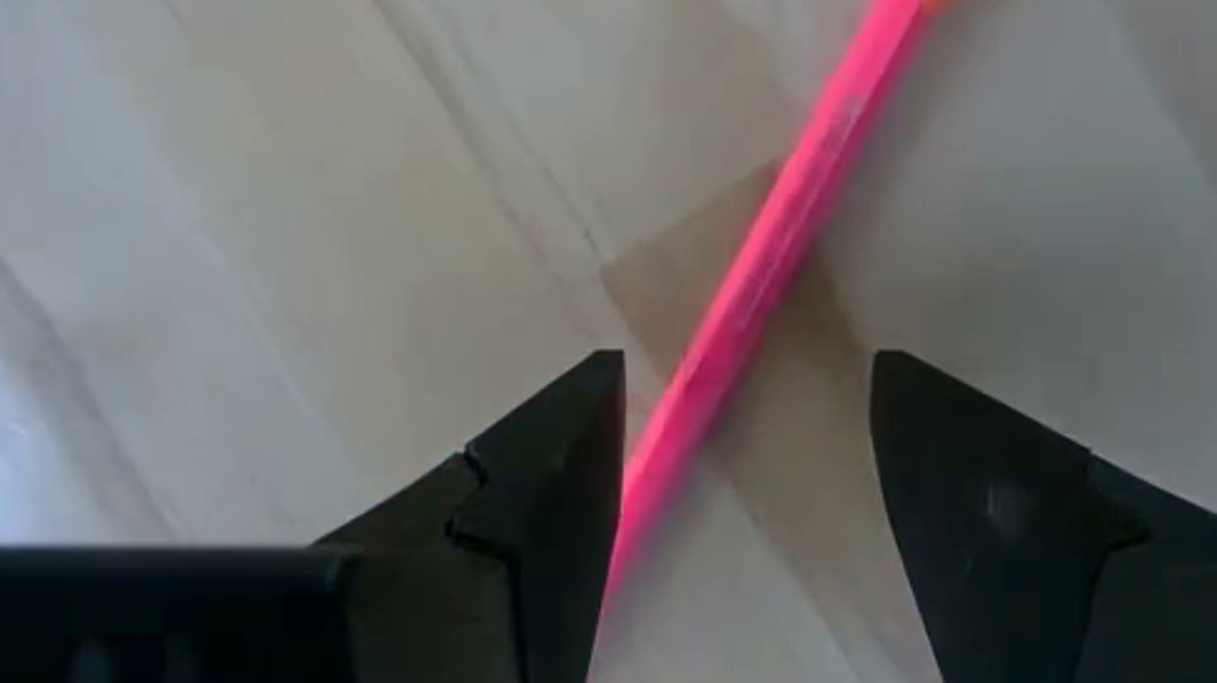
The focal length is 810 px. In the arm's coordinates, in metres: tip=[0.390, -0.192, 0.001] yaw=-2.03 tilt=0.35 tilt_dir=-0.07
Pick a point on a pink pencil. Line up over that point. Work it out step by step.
Pink pencil: at (811, 208)
Where the gripper would land: (767, 378)
Gap right in the picture ≈ 0.006 m
Gap up in the picture ≈ 0.025 m
Picture right, in the arm's axes = (cos(yaw), sin(yaw)) = (cos(-2.03), sin(-2.03)) = (-0.443, -0.896)
Picture up, in the arm's axes = (-sin(yaw), cos(yaw)) = (0.896, -0.443)
Move = gap right * picture right + gap up * picture up = 0.006 * (-0.443, -0.896) + 0.025 * (0.896, -0.443) = (0.020, -0.016) m
Target = tip + move = (0.390, -0.192) + (0.020, -0.016) = (0.410, -0.208) m
Distance to move = sqrt(0.020^2 + (-0.016)^2) = 0.026 m
Lined up already (within 0.02 m)? 0.026 >= 0.02, so no
